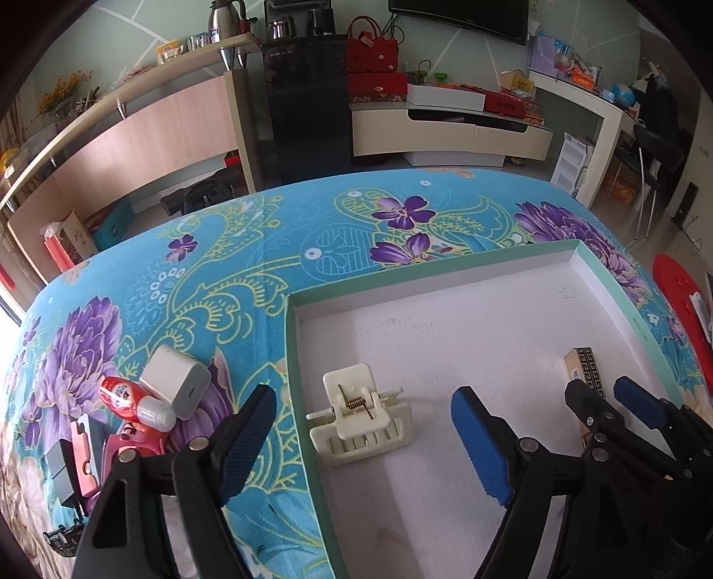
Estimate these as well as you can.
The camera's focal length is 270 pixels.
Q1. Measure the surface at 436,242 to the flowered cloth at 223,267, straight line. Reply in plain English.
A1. Straight line: 0.202 metres.

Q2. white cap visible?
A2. yes

